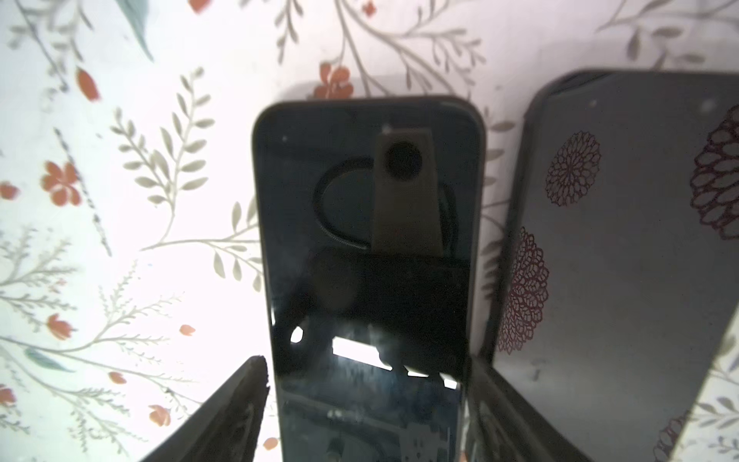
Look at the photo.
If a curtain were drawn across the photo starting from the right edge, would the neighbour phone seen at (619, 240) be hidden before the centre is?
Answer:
Yes.
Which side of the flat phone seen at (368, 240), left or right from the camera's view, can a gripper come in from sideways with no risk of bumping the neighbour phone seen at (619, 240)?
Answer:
Left.
